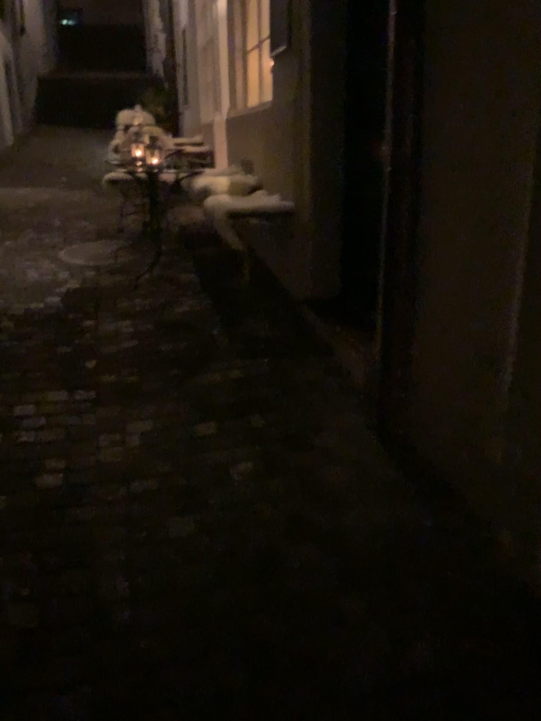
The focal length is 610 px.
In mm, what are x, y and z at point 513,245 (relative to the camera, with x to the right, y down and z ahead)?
(611, -270, 1524)

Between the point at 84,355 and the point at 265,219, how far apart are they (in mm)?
1511

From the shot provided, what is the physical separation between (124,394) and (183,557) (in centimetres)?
109

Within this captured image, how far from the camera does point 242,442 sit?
2.32 metres

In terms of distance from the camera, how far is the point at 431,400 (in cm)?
206

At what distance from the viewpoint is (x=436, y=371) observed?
200cm

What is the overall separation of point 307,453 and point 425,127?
46.6 inches

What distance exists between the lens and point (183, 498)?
6.66 feet

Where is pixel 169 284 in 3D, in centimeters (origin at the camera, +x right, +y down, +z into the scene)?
(-68, -46, 410)

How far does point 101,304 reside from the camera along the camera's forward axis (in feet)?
12.5

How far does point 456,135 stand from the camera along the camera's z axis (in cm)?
174

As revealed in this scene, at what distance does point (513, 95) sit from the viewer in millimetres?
1476

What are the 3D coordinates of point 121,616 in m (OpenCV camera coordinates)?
(-0.39, 0.69, 1.59)

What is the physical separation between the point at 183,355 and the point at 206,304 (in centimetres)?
72

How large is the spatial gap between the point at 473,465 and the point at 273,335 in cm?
155

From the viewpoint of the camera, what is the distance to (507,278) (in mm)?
1561

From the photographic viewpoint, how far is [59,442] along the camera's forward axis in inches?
92.3
